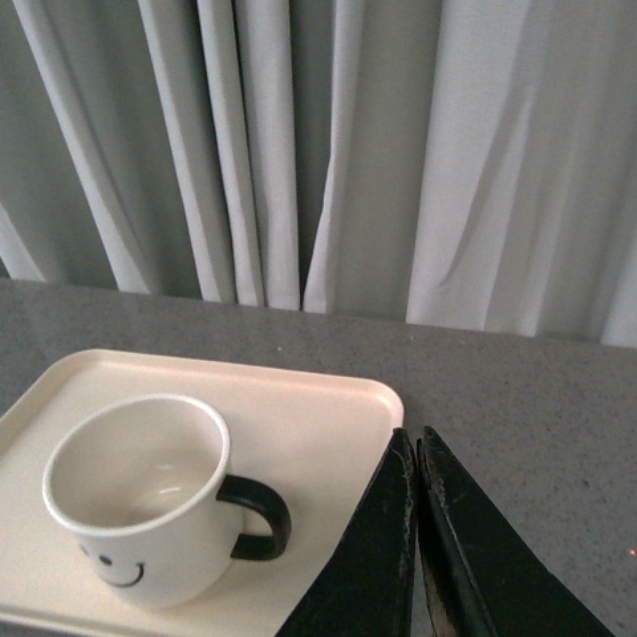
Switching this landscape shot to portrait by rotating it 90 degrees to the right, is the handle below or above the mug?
Below.

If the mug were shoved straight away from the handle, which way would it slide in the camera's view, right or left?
Left.

